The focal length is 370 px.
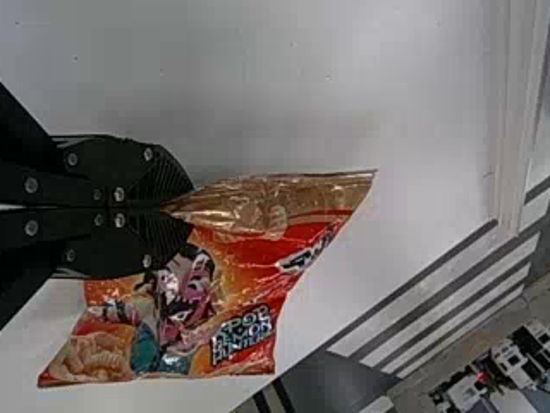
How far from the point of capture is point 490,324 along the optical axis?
5.769 metres

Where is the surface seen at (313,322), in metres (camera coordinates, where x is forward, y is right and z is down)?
(0.508, 0.054, 0.159)

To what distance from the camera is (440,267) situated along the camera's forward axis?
2886 millimetres

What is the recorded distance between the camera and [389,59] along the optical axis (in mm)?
255

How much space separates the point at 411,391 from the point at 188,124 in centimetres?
671.9

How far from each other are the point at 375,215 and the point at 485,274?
3897 millimetres

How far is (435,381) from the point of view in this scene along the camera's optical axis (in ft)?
21.090

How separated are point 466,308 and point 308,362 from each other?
2.425 meters

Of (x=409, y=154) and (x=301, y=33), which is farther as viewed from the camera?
(x=409, y=154)

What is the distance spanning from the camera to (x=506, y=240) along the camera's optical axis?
10.344ft

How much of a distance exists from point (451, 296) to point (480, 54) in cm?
387.0

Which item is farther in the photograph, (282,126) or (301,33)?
(282,126)

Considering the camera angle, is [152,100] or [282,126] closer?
[152,100]

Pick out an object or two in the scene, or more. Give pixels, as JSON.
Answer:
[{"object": "snack bag", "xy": [241, 284]}]

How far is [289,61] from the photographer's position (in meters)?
0.228

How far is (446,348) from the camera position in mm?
5539

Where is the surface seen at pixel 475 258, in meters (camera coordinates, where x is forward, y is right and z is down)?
(3.115, 1.754, 0.461)

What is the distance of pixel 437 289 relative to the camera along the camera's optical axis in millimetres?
3276
